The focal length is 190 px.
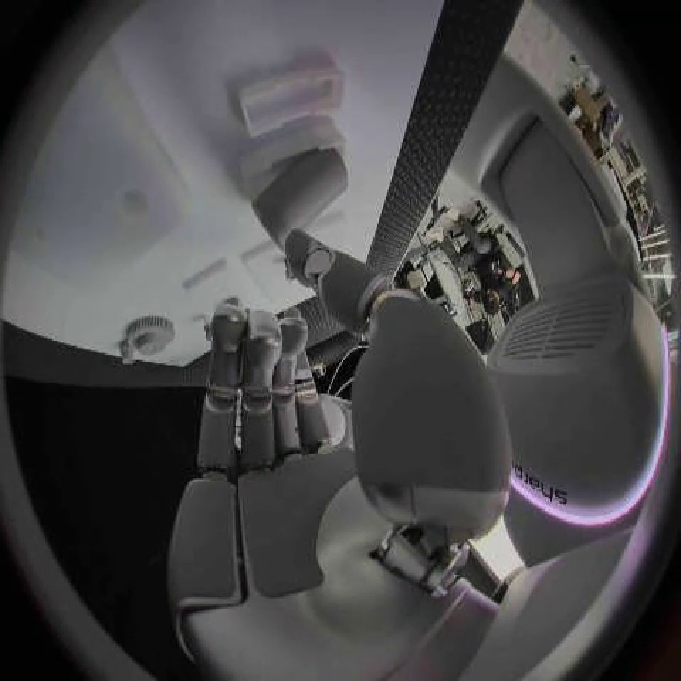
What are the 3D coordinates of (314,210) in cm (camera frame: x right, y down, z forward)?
(-1.3, -6.6, 11.2)

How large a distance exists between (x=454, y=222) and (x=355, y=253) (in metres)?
2.109

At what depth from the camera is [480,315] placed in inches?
83.45

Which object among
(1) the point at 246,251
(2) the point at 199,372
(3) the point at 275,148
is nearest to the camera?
(3) the point at 275,148

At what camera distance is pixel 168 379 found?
11.67 inches

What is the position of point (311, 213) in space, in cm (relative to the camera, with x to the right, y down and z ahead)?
(-1.5, -6.5, 11.2)

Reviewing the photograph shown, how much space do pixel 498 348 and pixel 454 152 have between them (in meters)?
0.213

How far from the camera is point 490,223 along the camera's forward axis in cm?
159.9

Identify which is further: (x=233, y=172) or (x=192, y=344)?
(x=192, y=344)

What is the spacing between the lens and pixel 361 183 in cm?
15.1

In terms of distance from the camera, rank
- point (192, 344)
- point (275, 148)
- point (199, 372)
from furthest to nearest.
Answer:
point (199, 372) > point (192, 344) > point (275, 148)

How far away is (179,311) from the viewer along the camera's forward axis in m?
0.174

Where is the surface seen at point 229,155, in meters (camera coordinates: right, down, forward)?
(-0.064, -0.090, 0.085)

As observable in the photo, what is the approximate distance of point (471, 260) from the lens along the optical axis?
1737 mm

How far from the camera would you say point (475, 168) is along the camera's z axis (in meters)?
0.197

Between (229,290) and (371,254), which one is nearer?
(229,290)

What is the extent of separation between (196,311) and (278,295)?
0.113m

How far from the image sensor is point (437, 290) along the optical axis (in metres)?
1.207

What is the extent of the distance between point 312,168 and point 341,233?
11.1 centimetres

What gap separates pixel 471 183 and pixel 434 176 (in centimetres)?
11.1

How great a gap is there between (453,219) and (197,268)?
2.138m

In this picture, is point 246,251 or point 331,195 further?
point 246,251

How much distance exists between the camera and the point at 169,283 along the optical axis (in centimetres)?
13.6
